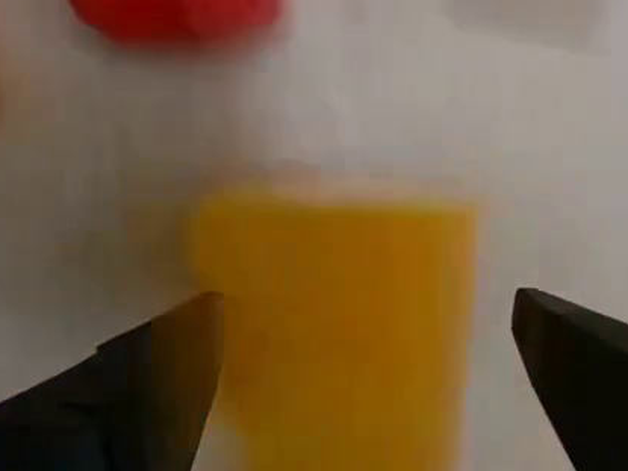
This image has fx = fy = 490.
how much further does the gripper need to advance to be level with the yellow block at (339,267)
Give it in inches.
0.4 inches forward.
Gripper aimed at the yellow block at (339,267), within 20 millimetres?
yes
